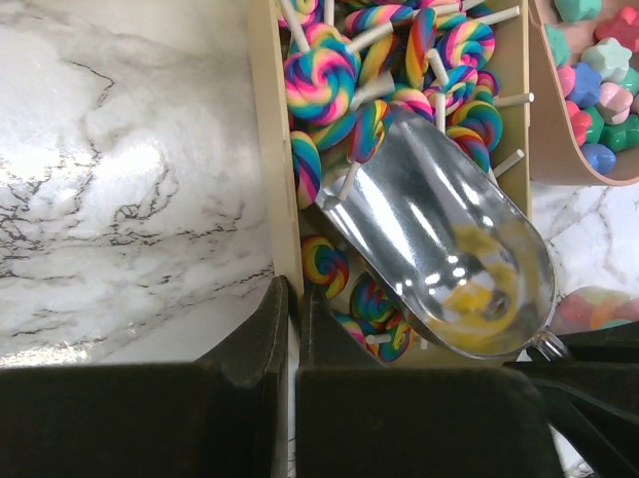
more distant of the surface at (613, 175) / the beige tray at (267, 146): The surface at (613, 175).
distance the beige tray at (267, 146) to the surface at (613, 175): 16.9 centimeters.
range to the surface at (454, 53): 14.7 centimeters.
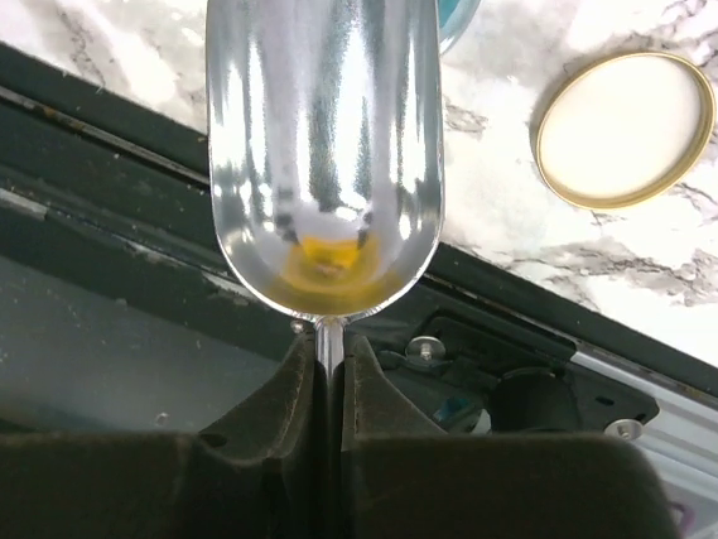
more distant of the empty metal scoop at (323, 139) / the surface at (181, 171): The surface at (181, 171).
distance the empty metal scoop at (323, 139) to the surface at (405, 239): 3.0 centimeters.
range to the surface at (405, 239): 11.9 centimeters.
